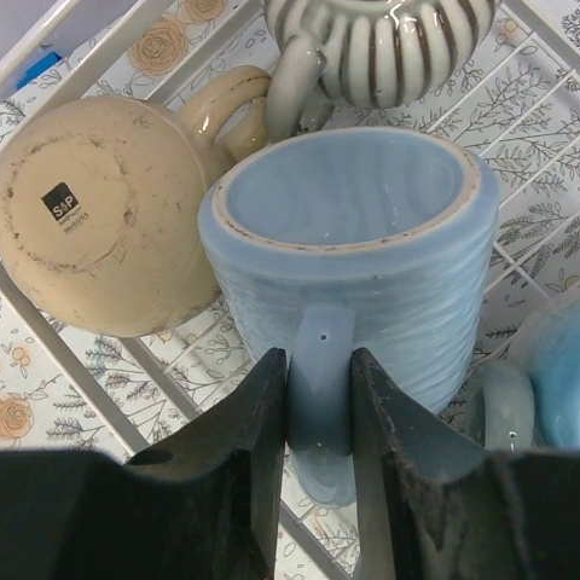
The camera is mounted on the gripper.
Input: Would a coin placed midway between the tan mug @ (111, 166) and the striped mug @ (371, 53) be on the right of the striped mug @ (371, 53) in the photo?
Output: no
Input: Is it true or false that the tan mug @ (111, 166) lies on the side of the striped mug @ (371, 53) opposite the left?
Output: false
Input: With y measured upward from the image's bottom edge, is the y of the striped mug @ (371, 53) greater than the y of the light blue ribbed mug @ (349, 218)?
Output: yes
